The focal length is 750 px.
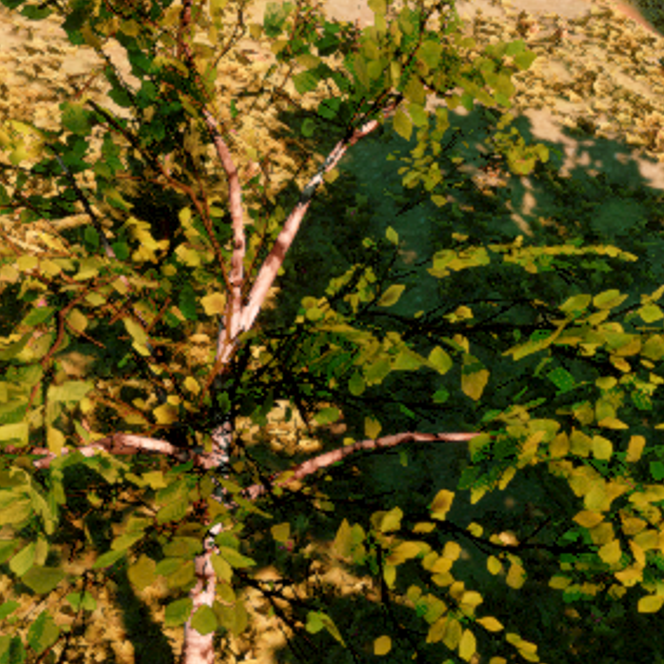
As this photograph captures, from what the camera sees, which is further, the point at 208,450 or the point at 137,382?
the point at 137,382

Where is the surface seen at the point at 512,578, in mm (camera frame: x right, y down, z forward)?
(1137, 1563, 4473)

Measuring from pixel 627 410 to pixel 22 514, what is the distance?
10.2 m

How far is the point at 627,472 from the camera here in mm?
4697

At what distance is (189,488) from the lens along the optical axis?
438cm

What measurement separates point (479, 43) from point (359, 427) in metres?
11.0

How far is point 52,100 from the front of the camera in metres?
14.6

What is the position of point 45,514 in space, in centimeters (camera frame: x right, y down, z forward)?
(-114, 78, 326)

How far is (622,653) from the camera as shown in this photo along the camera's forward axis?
317 inches

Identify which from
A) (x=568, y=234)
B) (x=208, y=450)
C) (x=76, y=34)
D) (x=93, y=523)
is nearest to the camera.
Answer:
(x=76, y=34)

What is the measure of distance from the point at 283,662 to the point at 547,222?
9438mm

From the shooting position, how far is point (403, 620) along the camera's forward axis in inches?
329

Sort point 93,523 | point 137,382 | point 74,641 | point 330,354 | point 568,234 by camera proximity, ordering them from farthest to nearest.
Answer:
point 568,234 > point 137,382 > point 93,523 > point 74,641 > point 330,354

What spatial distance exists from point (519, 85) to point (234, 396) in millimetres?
12883

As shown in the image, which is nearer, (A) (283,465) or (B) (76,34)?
(B) (76,34)

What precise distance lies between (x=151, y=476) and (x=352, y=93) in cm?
299

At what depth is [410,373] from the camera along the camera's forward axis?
11558 millimetres

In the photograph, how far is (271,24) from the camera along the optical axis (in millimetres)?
5760

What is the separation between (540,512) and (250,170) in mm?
7839

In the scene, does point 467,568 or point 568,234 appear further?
point 568,234

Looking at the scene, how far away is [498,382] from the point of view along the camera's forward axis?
11.2 metres

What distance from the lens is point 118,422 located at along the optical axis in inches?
401

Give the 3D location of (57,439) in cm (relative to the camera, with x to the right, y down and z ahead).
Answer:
(-85, 37, 259)
